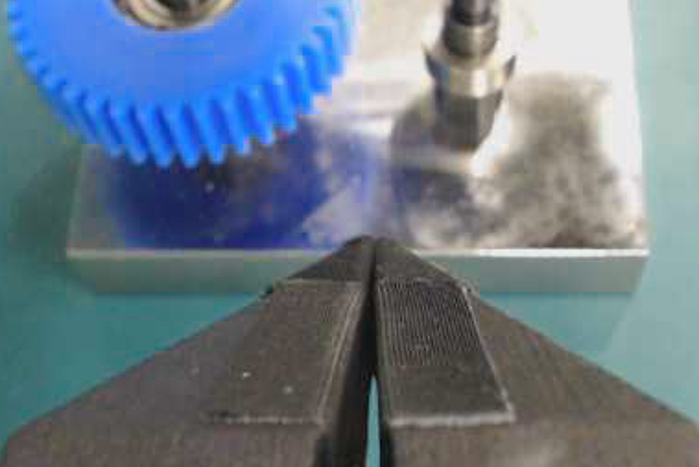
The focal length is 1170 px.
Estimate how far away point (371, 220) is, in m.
0.300
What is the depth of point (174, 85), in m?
0.256
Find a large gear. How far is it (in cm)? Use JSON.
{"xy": [189, 65], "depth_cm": 25.8}
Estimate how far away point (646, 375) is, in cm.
30.1
